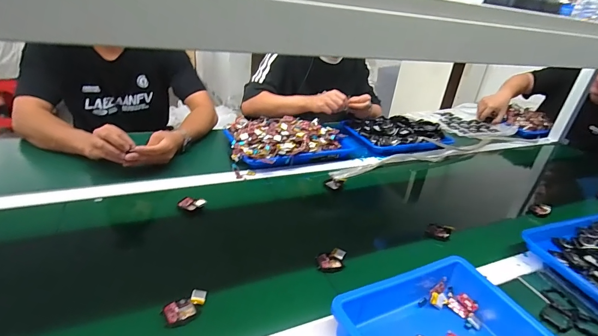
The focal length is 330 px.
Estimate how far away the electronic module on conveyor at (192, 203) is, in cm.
66.8
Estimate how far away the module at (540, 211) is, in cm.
80.0
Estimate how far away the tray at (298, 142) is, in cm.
93.6
